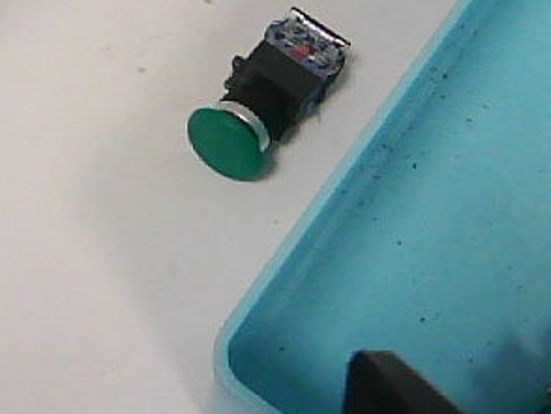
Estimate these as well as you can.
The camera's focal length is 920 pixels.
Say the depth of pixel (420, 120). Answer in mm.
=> 434
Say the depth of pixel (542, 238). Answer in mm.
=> 424
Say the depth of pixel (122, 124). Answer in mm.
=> 410
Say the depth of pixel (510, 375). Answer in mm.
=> 396
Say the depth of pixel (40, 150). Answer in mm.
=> 396
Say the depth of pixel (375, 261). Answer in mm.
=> 402
